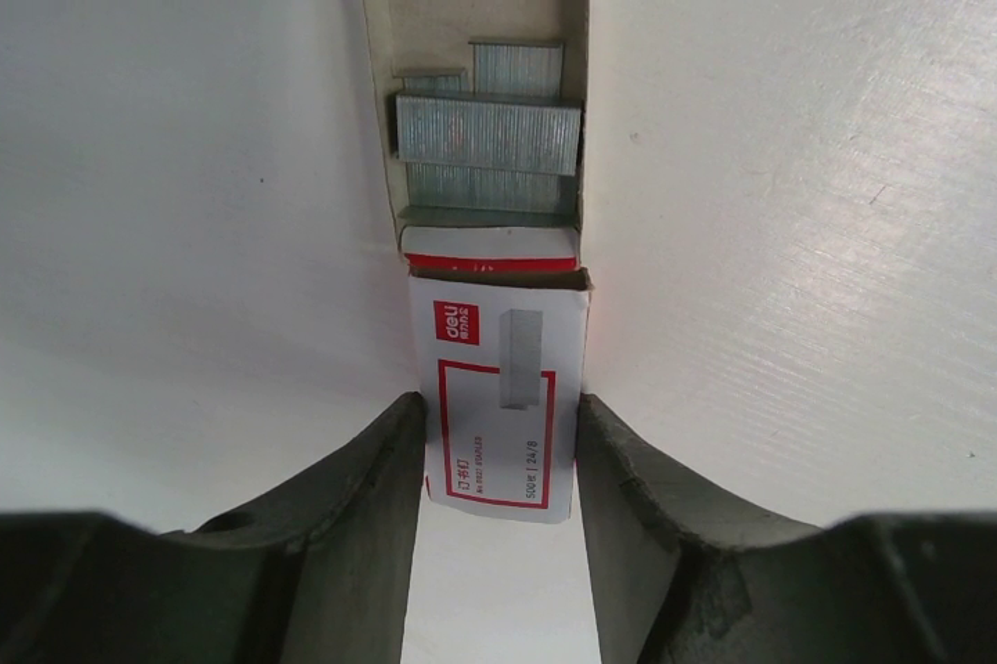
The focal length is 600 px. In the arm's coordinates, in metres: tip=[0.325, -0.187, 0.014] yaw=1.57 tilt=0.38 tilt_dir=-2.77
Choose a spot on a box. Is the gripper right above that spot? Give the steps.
Box: pixel (500, 324)
Going straight down, the gripper lands at: (499, 406)
Offset right in the image: about 0.002 m
Offset up in the image: about 0.029 m
Image right, in the arm's axes = (cos(yaw), sin(yaw)) = (cos(1.57), sin(1.57)) = (0.001, 1.000)
Image up, in the arm's axes = (-sin(yaw), cos(yaw)) = (-1.000, 0.001)
Move = offset right * image right + offset up * image up = 0.002 * (0.001, 1.000) + 0.029 * (-1.000, 0.001) = (-0.029, 0.002) m
Goal = tip + move = (0.325, -0.187) + (-0.029, 0.002) = (0.296, -0.185) m
Distance to move = sqrt((-0.029)^2 + 0.002^2) = 0.029 m
Lined up (within 0.02 m)? 0.029 >= 0.02, so no
